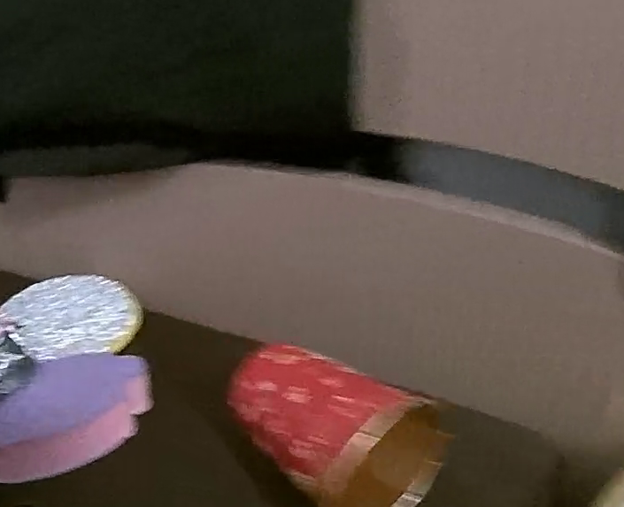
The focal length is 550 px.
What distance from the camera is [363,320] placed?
1.014ft

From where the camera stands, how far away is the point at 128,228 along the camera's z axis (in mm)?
352

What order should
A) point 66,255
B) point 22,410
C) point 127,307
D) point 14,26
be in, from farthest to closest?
1. point 66,255
2. point 127,307
3. point 14,26
4. point 22,410

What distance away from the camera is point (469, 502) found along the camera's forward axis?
236 mm

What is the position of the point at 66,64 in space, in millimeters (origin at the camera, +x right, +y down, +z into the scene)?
(-131, -116, 281)

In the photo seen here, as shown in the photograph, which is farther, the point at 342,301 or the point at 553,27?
the point at 342,301

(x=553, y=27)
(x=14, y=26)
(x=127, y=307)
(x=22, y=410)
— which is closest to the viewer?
(x=553, y=27)

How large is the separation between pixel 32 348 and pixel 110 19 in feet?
0.673

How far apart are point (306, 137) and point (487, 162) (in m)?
0.088

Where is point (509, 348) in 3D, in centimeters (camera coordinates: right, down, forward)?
(10.7, 4.4, 27.6)

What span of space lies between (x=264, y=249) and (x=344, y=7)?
0.149 m

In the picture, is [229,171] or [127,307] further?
[127,307]

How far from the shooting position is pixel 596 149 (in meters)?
0.219

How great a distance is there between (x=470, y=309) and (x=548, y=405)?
0.071 metres

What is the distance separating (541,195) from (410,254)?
7.6 cm

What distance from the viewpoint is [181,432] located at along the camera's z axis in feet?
0.872

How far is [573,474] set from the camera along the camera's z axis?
0.847ft

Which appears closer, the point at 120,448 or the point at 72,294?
the point at 120,448

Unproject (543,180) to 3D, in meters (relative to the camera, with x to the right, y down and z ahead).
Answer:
(0.112, -0.039, 0.244)

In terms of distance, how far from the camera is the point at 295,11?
0.764 feet

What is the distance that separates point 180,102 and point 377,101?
100 mm

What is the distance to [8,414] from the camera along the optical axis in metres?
0.224

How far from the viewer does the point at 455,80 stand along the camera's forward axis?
0.234 meters
